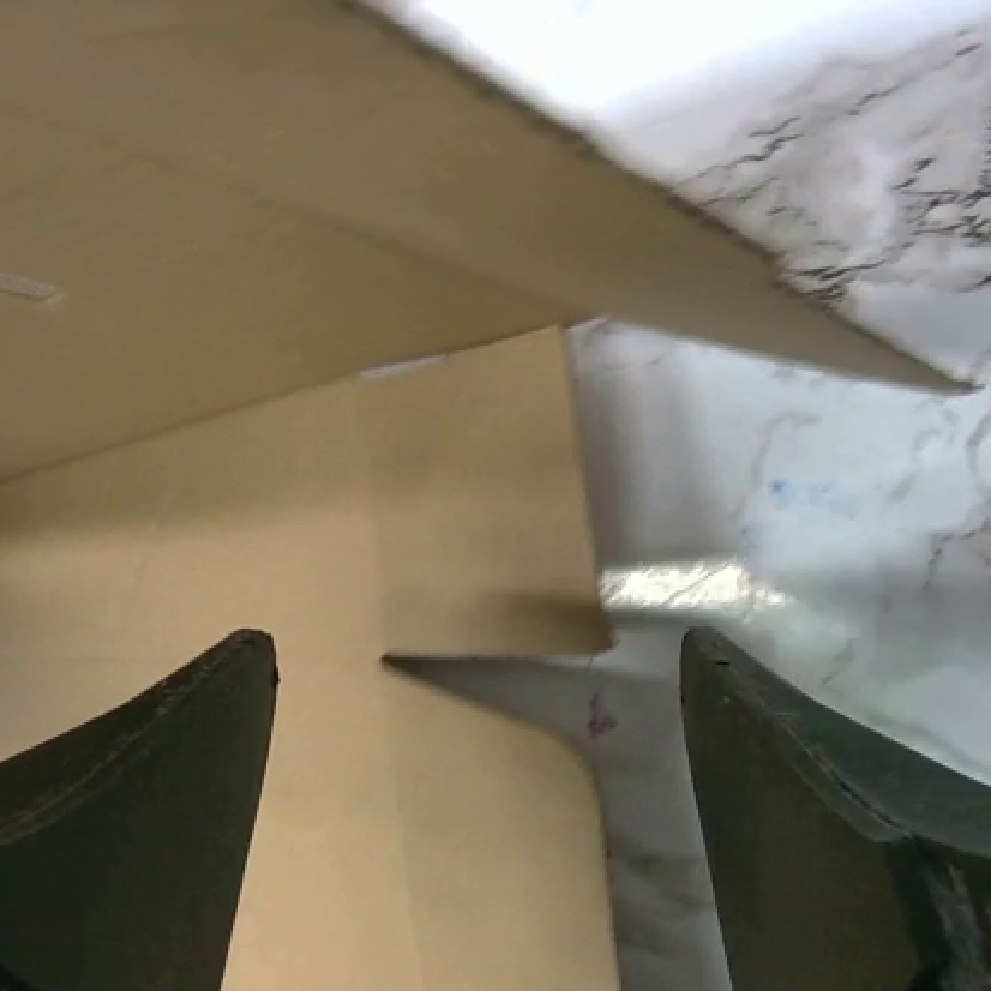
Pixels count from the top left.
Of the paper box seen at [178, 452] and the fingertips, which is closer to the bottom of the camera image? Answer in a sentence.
The fingertips are nearer the bottom of the camera image than the paper box seen at [178, 452].
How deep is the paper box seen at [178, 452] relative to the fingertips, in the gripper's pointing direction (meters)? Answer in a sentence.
The remaining forward travel before the fingers are even with the paper box seen at [178, 452] is 0.092 m.
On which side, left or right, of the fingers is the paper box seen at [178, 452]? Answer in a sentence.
The paper box seen at [178, 452] is positioned to the gripper's left.
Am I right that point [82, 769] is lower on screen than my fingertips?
Yes.
